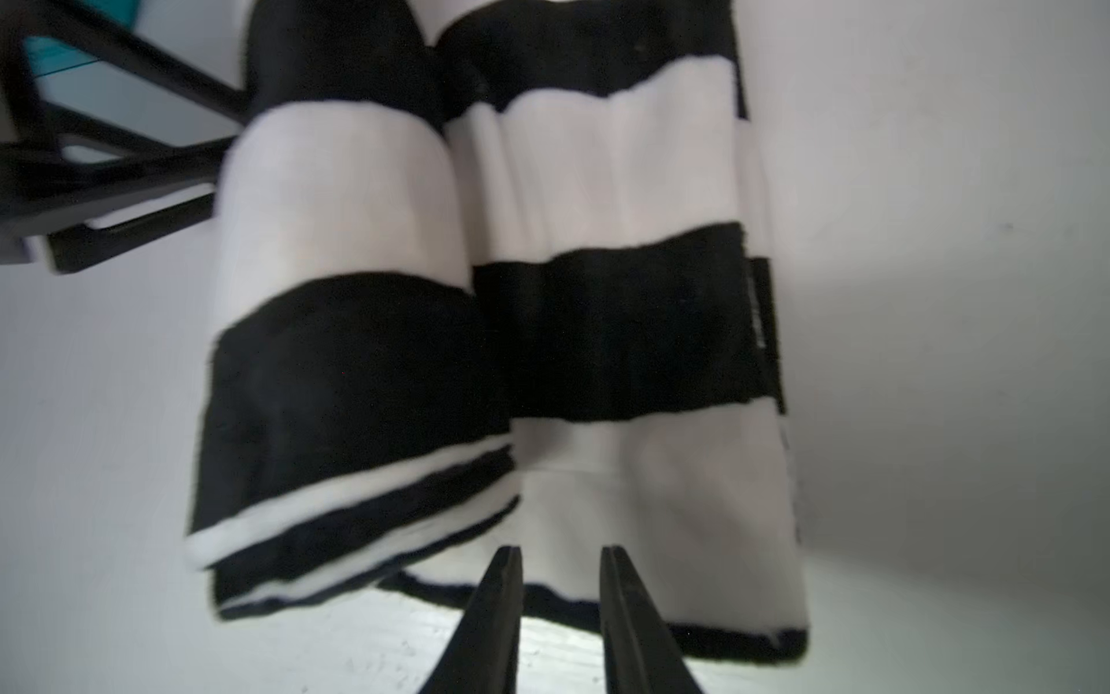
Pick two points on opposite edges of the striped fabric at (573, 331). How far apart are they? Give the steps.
Real size ≈ 18.5 cm
Endpoints: (214, 331), (775, 331)
Size in the image = 775 − 214 = 561 px
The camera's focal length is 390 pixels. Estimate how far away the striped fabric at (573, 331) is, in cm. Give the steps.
Depth = focal length × real size / size in the image = 390 × 18.5 / 561 = 12.9 cm
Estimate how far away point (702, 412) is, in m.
0.138
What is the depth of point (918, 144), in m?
0.148
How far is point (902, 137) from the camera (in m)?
0.149
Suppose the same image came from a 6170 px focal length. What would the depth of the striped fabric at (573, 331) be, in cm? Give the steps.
Depth = focal length × real size / size in the image = 6170 × 18.5 / 561 = 203.5 cm
